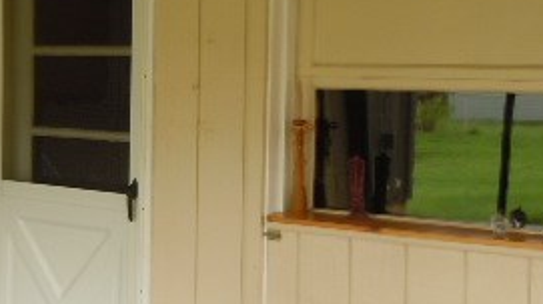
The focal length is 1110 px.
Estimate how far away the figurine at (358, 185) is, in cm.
400.7
